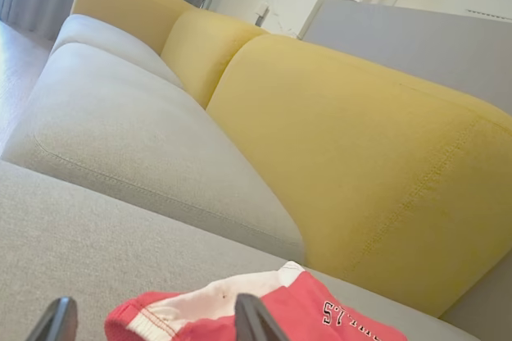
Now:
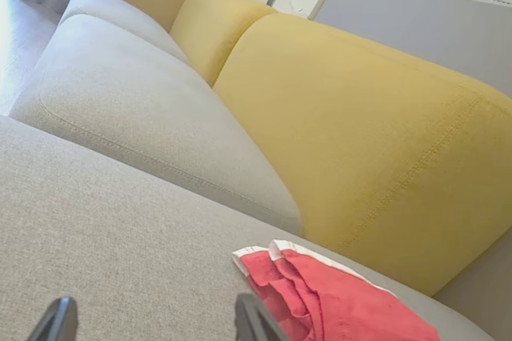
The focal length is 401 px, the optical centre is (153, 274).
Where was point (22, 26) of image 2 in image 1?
[15, 54]
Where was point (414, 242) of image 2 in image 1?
[420, 263]
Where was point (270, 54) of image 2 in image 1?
[263, 76]
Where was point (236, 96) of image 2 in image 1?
[230, 117]
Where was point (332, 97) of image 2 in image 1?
[328, 118]
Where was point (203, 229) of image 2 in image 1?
[208, 272]
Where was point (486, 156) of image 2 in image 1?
[489, 175]
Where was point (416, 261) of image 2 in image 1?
[423, 281]
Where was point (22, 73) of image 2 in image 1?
[16, 101]
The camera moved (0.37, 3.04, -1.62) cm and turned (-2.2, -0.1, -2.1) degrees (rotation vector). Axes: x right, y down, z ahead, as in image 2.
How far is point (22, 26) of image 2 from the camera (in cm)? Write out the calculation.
Same point in image 1: (15, 54)
Lens distortion: small
Without the rotation = (15, 54) rotated by (2.2, 0.1, 2.1) degrees = (21, 29)
Disparity in y = 29 − 26 = 3 px, too small to triangulate
Estimated depth ≈ 231.9 cm
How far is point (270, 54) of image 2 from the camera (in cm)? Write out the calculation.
Same point in image 1: (263, 76)
Lens distortion: small
Without the rotation = (263, 76) rotated by (2.2, 0.1, 2.1) degrees = (274, 61)
Disparity in y = 61 − 54 = 7 px, too small to triangulate
Estimated depth ≈ 122.7 cm
